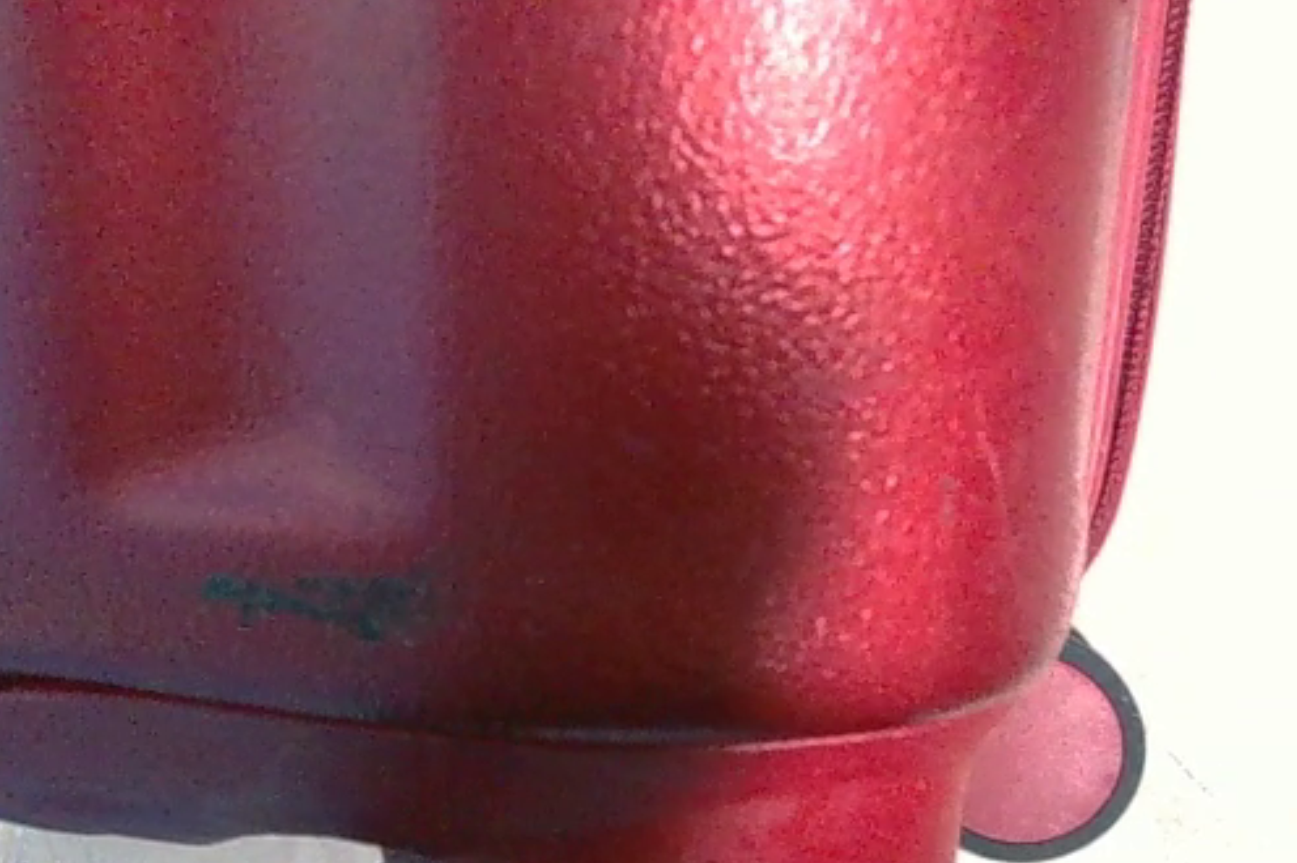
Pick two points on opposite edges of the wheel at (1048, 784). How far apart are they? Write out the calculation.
True size: about 6.0 cm
Edge pixels: (991, 857), (1126, 687)
Size in the image = sqrt((1126 - 991)^2 + (857 - 687)^2) = 217 px
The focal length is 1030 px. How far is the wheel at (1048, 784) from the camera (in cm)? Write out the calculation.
Depth = focal length * true size / size in the image = 1030 * 6.0 / 217 = 28.5 cm
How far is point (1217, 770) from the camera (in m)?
0.261
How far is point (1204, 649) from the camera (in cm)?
25.9
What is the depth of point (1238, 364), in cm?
24.9
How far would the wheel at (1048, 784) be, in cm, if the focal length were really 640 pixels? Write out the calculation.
Depth = focal length * true size / size in the image = 640 * 6.0 / 217 = 17.7 cm
